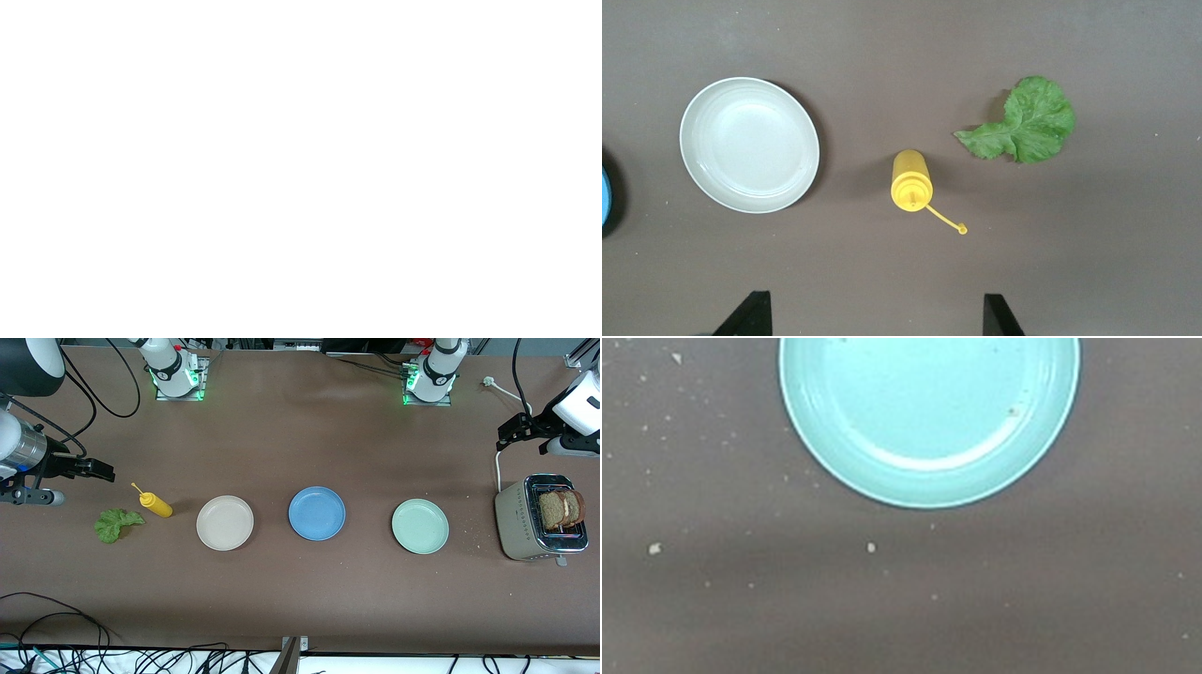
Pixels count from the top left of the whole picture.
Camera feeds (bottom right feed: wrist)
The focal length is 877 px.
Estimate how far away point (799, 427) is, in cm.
58.7
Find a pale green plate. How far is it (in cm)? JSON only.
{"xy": [930, 356], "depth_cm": 60.0}
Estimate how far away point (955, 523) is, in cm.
62.0
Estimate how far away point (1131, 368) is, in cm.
61.0
